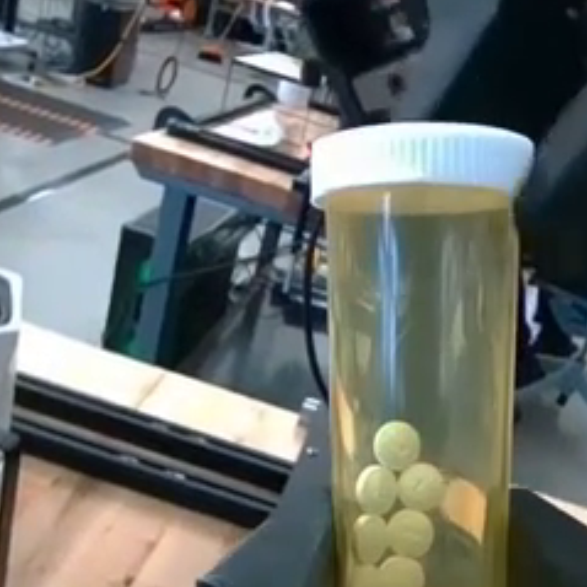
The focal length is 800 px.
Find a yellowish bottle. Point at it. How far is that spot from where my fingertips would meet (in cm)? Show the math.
Where the fingertips would meet: at (430, 528), depth: about 11.0 cm
Yellowish bottle: at (413, 178), depth: about 9.4 cm
Forward = object depth - fingertip depth = 9.4 - 11.0 = -1.6 cm
Right of the fingertips: about -0.3 cm
Down from the fingertips: about -4.4 cm
Total distance = sqrt(forward^2 + right^2 + down^2) = sqrt((-1.6)^2 + (-0.3)^2 + (-4.4)^2) = 4.7 cm
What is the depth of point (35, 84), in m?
5.096
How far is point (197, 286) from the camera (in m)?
2.025
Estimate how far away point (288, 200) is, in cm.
153.3
